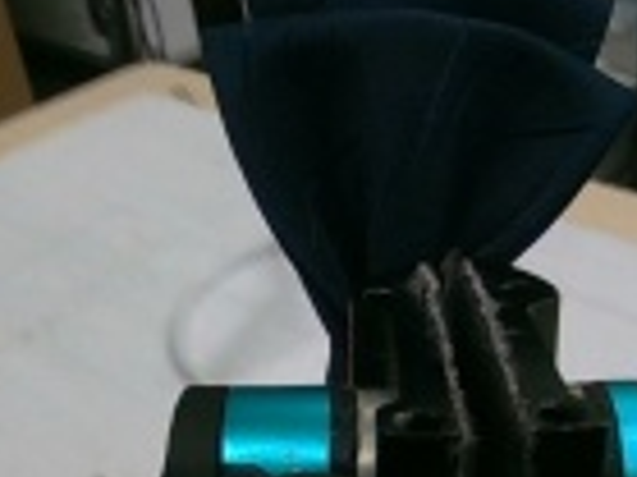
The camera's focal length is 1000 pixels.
Input: What's the distance between the spot at pixel [11, 387] and the spot at pixel [350, 419]? (in meters) Number only.
Output: 0.37
Input: Estimate the distance from the camera to the spot at pixel [478, 378]. (in meters) Number only.
Output: 0.09
Input: What distance separates the spot at pixel [350, 419] from the camera? (in meters) Number only.
Output: 0.09
Input: Camera-to-spot at pixel [291, 355] range? (in meters) Number only.
Output: 0.42
Input: From where this photo was taken, how far away is the spot at pixel [11, 387]? (in meters) Number only.
Output: 0.43
Input: Which would the camera see as farther away: the spot at pixel [602, 355] or the spot at pixel [570, 245]?
Output: spot at pixel [570, 245]
